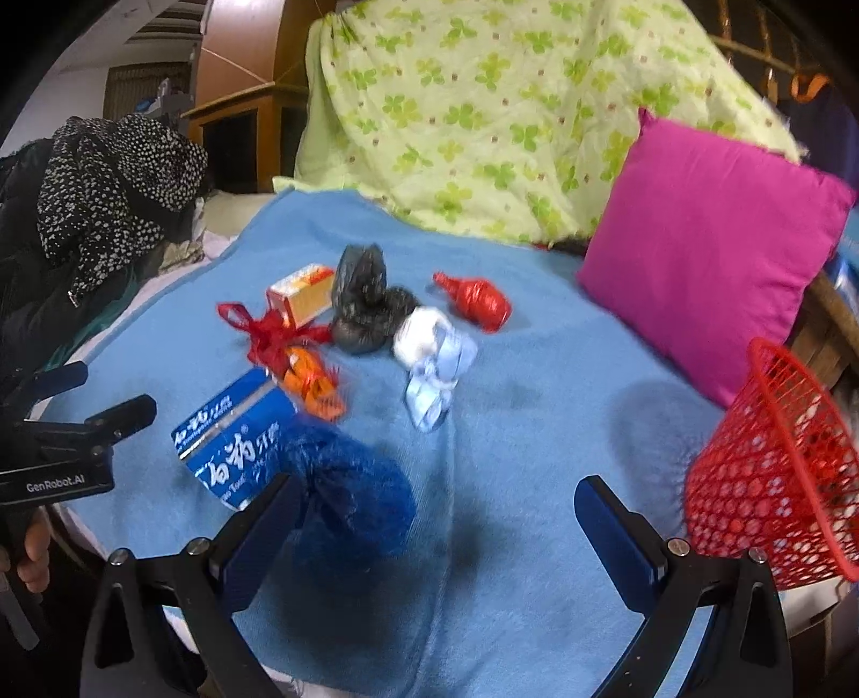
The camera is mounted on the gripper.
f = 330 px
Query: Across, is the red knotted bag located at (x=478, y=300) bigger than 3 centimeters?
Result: yes
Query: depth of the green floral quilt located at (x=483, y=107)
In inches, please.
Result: 29.0 inches
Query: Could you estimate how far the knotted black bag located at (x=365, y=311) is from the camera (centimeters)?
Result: 30.3 centimeters
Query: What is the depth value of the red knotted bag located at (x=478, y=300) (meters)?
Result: 0.386 meters
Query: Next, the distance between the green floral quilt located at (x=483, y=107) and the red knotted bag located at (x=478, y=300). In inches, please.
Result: 32.0 inches
